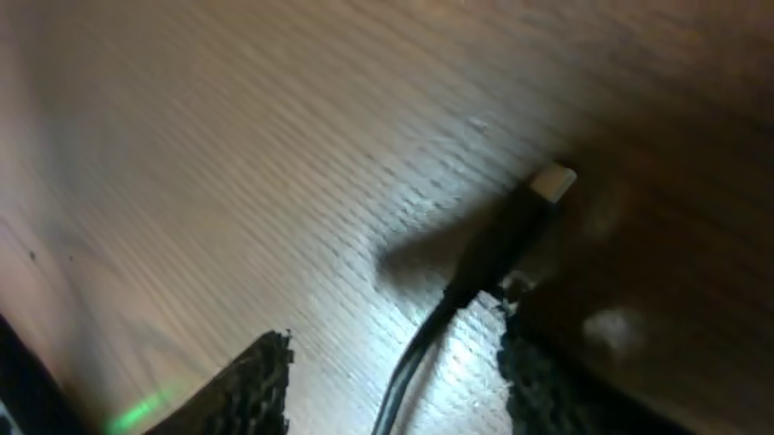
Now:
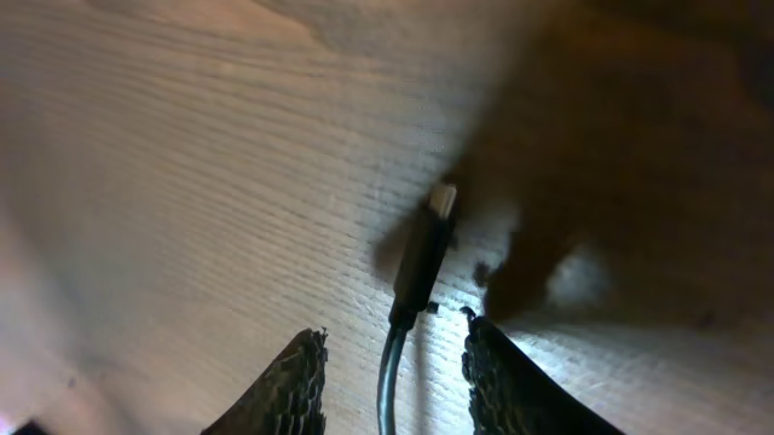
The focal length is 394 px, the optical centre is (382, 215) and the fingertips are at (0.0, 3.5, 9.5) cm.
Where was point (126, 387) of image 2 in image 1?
[91, 274]
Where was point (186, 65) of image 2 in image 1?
out of view
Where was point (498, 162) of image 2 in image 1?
[624, 160]
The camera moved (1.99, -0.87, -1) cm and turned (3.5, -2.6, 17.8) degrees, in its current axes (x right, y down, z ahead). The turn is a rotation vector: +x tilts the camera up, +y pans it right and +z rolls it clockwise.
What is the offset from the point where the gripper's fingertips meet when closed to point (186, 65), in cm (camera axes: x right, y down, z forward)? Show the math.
In image 1: out of view, so can't triangulate
Depth ≈ 11.1 cm
Right of the camera = (x - centre x) · depth / focal length = (186 - 382) · 11.1 / 394 = -5.5 cm
Down from the camera = (y - centre y) · depth / focal length = (65 - 215) · 11.1 / 394 = -4.2 cm
From the fingertips = (right, down, depth) - fingertips = (-5.5, -4.2, 11.1) - (0.0, 3.5, 9.5) = (-5.5, -7.7, 1.6) cm
Between the fingers? no
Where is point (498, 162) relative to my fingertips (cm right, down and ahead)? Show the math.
In image 1: (624, 160)
Lens distortion: small
Without the rotation = (624, 160) rotated by (-3.5, 2.6, -17.8) degrees = (620, 108)
Disparity in x = 620 - 498 = 122 px
Pixels from centre = 620 - 382 = 238 px
Depth = (focal length · move right - pixels from centre · move ahead) / disparity = (394 · 1.99 - 238 · (-1)) / 122 = (784.06 - (-238)) / 122 = 1022.06 / 122 = 8.4 cm
Right of the camera = (x - centre x) · depth / focal length = (498 - 382) · 8.4 / 394 = 2.5 cm
Down from the camera = (y - centre y) · depth / focal length = (162 - 215) · 8.4 / 394 = -1.1 cm
From the fingertips = (right, down, depth) - fingertips = (2.5, -1.1, 8.4) - (0.0, 3.5, 9.5) = (2.5, -4.6, -1.1) cm
Between the fingers? no
